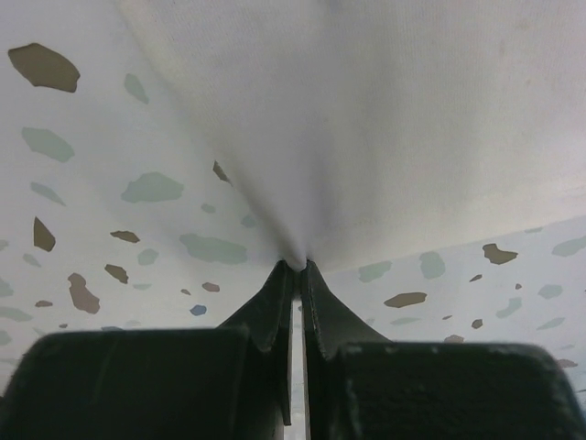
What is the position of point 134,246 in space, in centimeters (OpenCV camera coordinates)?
(-6.6, 0.8, 14.3)

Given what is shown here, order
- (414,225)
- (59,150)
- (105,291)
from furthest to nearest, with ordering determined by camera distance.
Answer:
(105,291), (414,225), (59,150)

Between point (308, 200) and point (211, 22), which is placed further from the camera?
point (308, 200)

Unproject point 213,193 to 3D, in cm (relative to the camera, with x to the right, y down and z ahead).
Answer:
(-3.0, -1.1, 12.6)

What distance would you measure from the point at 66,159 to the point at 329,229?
0.305ft

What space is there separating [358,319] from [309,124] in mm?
59

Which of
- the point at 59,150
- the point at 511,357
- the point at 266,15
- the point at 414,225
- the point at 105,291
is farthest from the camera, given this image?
the point at 105,291

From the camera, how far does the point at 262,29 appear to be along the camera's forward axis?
0.09m

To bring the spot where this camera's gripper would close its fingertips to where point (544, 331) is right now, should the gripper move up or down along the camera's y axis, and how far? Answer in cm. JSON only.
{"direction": "down", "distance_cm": 4.4}

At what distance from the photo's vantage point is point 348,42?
0.09 m

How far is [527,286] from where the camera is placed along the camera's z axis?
0.578ft

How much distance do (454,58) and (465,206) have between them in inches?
2.30

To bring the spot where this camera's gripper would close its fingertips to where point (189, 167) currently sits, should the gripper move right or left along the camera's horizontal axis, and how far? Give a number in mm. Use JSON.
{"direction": "left", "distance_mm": 35}

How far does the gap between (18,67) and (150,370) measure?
0.10 metres

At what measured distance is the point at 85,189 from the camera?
4.81 inches

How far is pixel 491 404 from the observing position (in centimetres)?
3.0

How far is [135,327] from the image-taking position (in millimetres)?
186

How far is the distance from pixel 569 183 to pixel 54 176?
181 mm

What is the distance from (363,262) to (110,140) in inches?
4.19

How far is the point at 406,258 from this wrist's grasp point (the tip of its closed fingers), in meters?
0.05

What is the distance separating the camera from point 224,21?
3.49 inches

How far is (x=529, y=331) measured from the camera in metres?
0.21

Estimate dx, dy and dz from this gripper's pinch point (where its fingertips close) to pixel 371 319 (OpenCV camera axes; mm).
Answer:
(39, 32, 41)

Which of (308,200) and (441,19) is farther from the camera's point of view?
(308,200)

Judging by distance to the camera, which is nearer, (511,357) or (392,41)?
(511,357)

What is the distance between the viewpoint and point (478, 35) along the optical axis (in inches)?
3.71

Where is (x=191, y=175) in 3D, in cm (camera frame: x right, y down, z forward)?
(-3.6, -1.7, 12.0)
